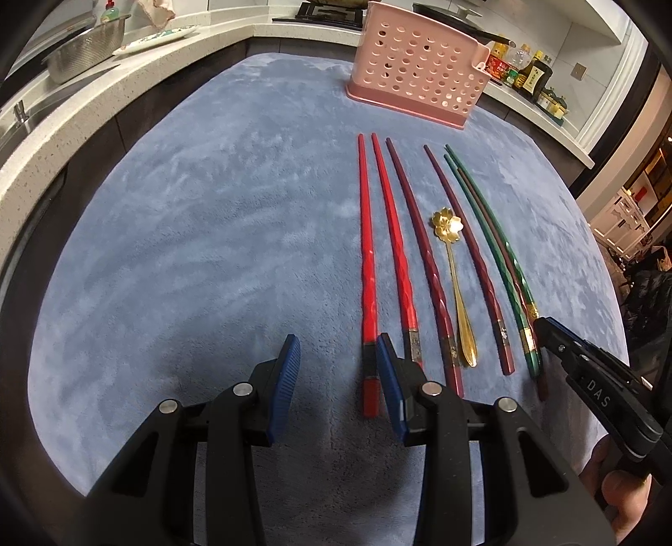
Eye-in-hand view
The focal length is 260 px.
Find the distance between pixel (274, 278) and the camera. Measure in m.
0.144 metres

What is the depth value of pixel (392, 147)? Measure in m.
0.232 metres

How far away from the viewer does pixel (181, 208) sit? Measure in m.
0.156 metres

